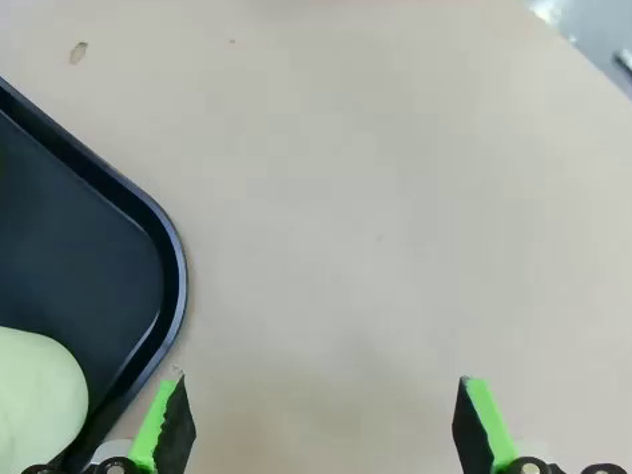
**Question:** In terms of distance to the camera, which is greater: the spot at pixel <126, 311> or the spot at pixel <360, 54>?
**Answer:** Looks like the spot at pixel <360, 54>.

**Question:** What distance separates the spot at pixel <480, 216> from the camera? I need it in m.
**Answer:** It's roughly 0.275 m from the lens.

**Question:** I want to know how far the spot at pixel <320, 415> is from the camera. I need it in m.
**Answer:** 0.241 m, roughly.

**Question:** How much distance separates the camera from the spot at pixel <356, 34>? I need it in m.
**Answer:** Roughly 0.289 m from the viewpoint.

